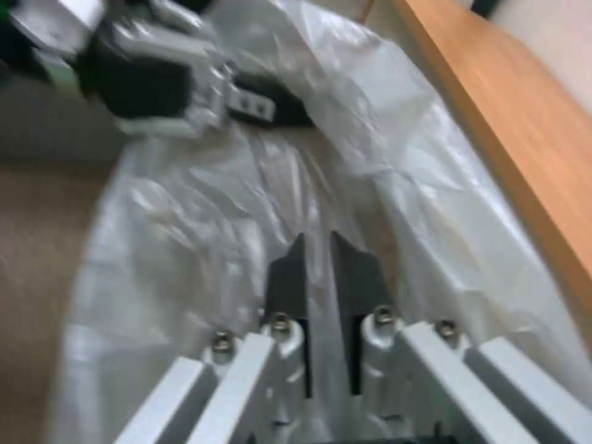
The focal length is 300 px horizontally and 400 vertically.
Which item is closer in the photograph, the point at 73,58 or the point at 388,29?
the point at 73,58

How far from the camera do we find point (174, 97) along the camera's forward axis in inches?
6.37

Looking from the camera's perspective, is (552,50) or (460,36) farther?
(552,50)

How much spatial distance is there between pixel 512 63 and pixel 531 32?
9.41 inches

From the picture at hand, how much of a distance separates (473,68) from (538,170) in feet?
0.343

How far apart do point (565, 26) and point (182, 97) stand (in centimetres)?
60.2

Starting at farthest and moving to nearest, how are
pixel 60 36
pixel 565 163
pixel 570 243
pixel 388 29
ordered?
pixel 388 29, pixel 565 163, pixel 570 243, pixel 60 36

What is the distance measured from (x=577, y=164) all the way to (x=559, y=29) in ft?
1.133

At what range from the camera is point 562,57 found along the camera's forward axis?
470mm

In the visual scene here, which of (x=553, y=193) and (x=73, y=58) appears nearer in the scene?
(x=73, y=58)

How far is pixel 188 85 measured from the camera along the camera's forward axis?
0.161m

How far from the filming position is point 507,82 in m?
0.301

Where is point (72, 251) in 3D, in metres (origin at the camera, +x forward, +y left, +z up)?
(0.508, 0.382, -0.036)

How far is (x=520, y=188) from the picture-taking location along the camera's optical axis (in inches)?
8.09

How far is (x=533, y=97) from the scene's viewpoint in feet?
1.017

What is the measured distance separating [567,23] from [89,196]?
2.776 feet

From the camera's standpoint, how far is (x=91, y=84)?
0.503 ft

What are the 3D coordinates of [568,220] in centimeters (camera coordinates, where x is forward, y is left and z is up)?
(19.2, -17.5, 0.1)

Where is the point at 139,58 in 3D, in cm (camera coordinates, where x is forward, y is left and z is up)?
(15.0, 7.9, 6.2)

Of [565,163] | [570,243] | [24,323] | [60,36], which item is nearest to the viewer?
[60,36]

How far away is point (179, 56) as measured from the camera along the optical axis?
0.506ft

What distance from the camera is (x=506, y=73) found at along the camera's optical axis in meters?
0.320

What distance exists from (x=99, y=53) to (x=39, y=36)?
0.086 ft
